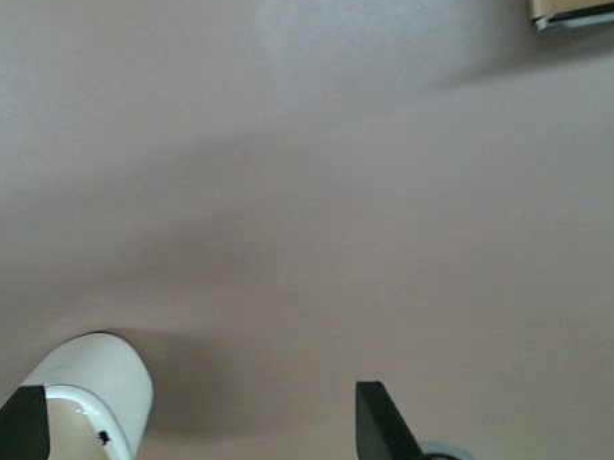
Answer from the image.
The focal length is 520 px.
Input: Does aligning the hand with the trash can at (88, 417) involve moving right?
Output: no
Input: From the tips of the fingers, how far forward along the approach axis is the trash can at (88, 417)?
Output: 30.6 cm
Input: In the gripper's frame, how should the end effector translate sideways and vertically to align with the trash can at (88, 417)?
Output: left 13.3 cm, down 19.2 cm
